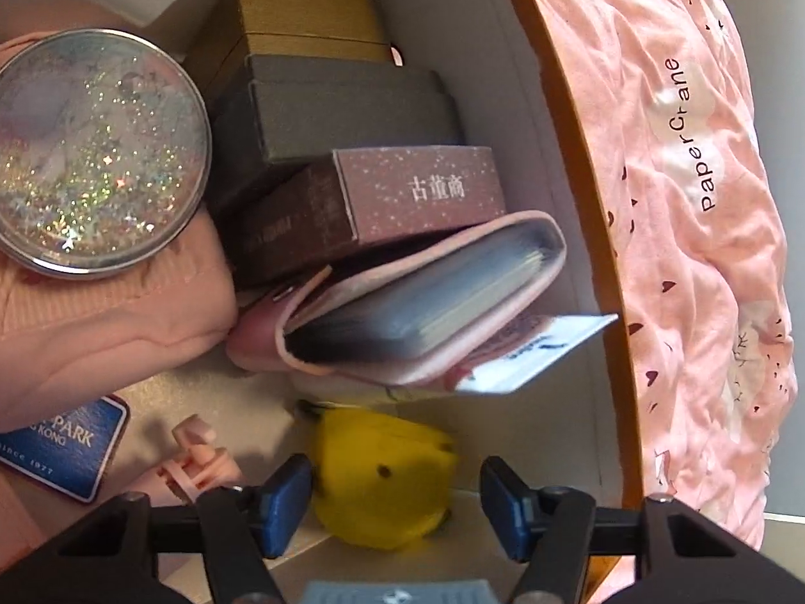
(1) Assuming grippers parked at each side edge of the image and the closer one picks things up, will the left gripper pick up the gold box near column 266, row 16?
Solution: Yes.
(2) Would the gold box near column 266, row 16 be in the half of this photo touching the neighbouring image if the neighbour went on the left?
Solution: Yes.
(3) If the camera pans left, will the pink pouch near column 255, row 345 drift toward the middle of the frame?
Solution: Yes.
